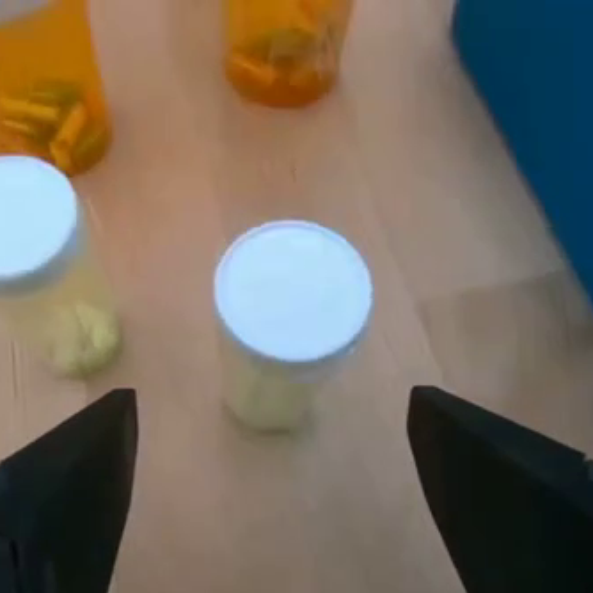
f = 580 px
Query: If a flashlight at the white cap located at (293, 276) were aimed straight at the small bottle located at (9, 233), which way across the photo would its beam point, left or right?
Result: left
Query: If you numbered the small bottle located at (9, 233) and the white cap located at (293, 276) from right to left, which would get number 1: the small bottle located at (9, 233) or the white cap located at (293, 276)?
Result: the white cap
